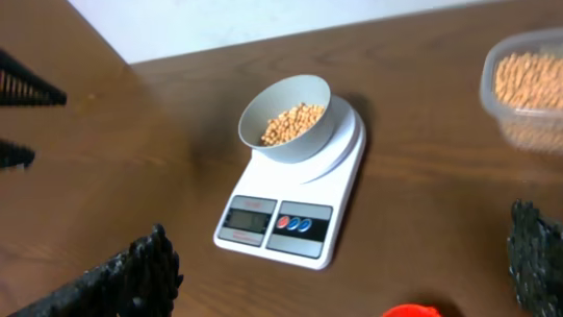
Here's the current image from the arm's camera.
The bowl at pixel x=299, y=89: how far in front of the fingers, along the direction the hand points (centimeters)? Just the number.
35.2
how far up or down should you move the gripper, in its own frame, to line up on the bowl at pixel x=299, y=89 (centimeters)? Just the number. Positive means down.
6.7
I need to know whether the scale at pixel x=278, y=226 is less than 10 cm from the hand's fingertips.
no
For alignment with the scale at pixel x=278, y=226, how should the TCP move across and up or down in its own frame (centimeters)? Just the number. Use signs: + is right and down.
-5.8, 18.0
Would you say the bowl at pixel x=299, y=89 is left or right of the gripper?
left
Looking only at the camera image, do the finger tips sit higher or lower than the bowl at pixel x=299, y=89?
lower
